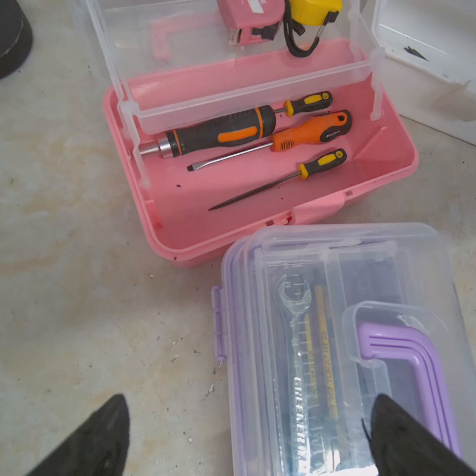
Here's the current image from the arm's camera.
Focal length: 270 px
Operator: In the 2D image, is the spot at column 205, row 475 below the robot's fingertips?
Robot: yes
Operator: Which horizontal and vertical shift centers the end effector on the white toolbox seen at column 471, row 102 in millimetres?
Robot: right: 264 millimeters / up: 91 millimeters
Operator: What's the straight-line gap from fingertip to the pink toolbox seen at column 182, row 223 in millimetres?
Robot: 203 millimeters
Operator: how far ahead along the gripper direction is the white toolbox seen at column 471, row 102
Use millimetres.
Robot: 281 millimeters
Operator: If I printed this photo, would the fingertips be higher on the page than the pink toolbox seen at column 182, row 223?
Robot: no
